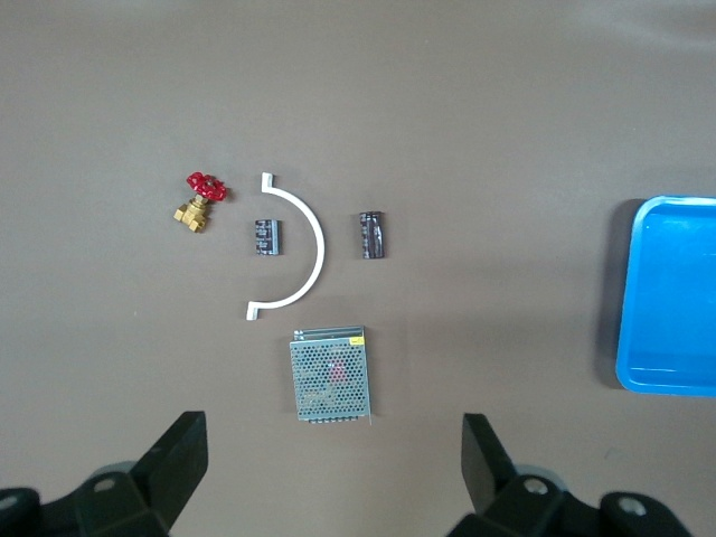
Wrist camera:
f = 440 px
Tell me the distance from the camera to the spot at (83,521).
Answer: Roughly 3.7 in.
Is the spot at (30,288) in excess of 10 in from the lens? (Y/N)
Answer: Y.
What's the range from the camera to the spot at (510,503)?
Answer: Roughly 3.9 in.
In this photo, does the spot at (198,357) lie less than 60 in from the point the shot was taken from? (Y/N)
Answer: Y.
